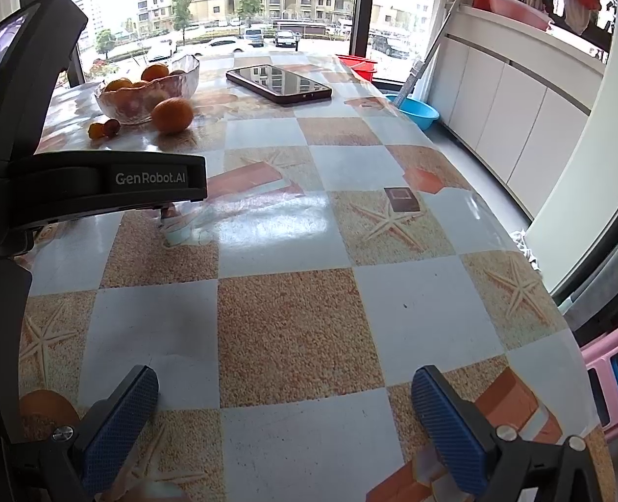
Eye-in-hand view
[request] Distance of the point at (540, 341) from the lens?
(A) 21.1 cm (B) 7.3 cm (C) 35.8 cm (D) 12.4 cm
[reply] D
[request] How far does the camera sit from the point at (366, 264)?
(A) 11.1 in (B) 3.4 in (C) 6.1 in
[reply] C
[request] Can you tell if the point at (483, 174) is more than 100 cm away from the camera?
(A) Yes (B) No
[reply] A
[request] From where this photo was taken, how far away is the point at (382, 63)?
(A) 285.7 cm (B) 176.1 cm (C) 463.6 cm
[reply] B
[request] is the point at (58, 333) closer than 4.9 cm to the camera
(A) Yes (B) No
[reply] B
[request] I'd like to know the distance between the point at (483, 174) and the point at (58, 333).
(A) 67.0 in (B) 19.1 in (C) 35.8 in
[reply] A
